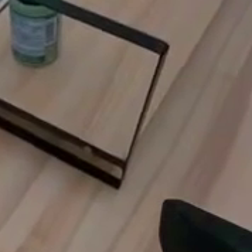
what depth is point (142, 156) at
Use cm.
45.8
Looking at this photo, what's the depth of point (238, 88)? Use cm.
52.9
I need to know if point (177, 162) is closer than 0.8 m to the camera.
Yes
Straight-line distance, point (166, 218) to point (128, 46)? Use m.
0.382
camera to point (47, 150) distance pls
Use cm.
44.3
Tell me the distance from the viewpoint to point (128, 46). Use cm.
47.9
